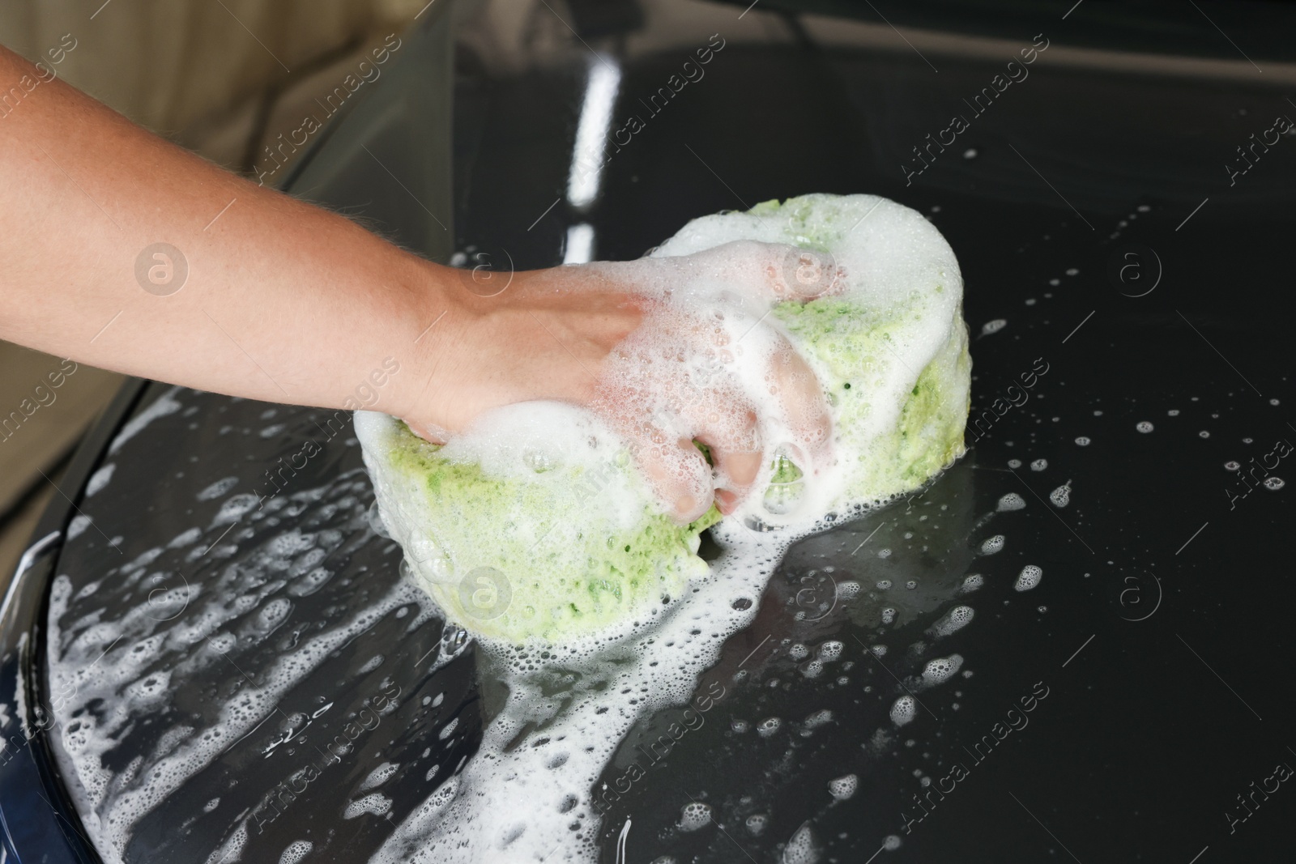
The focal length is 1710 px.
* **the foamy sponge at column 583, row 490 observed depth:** 0.536 m
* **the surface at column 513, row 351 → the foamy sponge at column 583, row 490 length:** 0.050 m
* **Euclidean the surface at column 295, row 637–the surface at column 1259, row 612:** 0.310 m
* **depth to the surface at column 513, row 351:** 0.540 m
